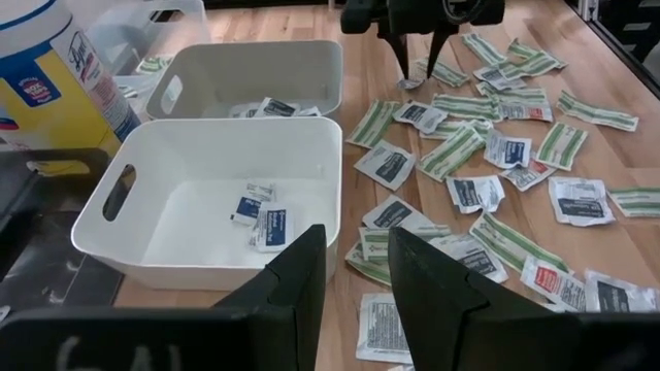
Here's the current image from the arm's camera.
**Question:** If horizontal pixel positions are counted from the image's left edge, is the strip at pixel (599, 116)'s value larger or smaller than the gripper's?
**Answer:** larger

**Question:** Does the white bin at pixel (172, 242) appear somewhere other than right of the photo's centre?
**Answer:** yes

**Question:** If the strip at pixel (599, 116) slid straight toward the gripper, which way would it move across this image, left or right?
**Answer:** left

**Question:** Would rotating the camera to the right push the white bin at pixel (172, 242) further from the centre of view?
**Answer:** yes

